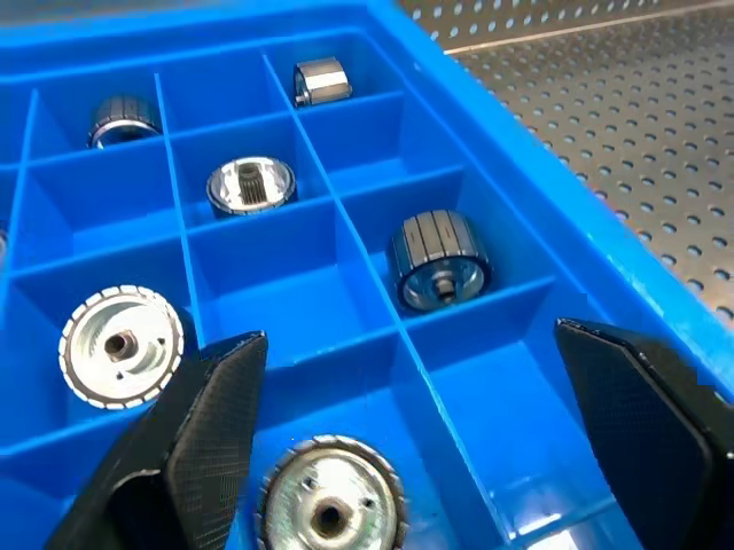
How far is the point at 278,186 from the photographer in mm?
181

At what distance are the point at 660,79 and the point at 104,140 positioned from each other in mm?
367

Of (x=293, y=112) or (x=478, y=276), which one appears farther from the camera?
(x=293, y=112)

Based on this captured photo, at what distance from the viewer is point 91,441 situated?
0.366ft

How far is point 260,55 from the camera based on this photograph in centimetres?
21.8

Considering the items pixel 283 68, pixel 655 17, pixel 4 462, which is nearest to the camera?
pixel 4 462

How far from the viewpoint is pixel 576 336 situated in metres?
0.094

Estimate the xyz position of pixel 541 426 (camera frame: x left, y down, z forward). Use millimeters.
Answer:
(-57, 48, 144)

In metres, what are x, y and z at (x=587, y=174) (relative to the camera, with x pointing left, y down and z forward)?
(-0.127, -0.060, 0.255)

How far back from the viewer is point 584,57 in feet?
1.142

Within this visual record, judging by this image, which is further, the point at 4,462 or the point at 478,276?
the point at 478,276

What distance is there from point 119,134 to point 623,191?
256 millimetres

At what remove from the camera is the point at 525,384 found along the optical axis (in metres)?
0.154

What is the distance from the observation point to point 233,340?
0.313ft

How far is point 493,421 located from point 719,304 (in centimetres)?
13.1

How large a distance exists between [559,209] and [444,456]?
0.079 metres

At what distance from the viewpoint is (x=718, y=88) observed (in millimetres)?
318

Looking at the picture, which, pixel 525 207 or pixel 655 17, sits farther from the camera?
pixel 655 17

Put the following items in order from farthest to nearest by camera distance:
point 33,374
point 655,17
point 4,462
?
point 655,17
point 33,374
point 4,462

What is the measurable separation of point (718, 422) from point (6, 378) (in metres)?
0.161

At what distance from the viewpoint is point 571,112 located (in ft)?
0.974

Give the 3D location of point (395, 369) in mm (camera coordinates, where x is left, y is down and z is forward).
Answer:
(-9, 29, 140)

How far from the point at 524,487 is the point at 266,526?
75 millimetres
